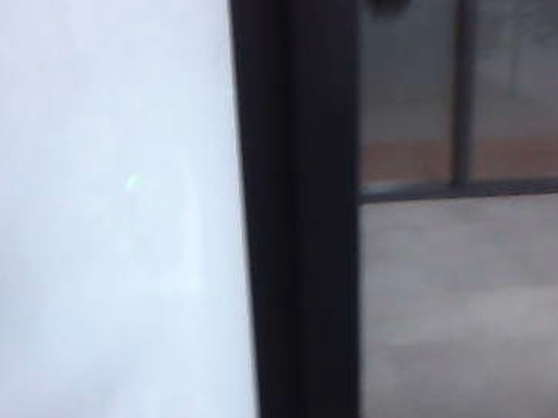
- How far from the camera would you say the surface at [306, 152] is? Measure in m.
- It's about 0.22 m away.
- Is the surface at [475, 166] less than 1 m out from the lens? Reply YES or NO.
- NO
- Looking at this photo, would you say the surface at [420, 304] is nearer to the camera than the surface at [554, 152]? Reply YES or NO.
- YES
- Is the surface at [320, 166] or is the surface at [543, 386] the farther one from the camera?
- The surface at [543, 386], by depth.
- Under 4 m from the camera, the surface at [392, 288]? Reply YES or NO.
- YES
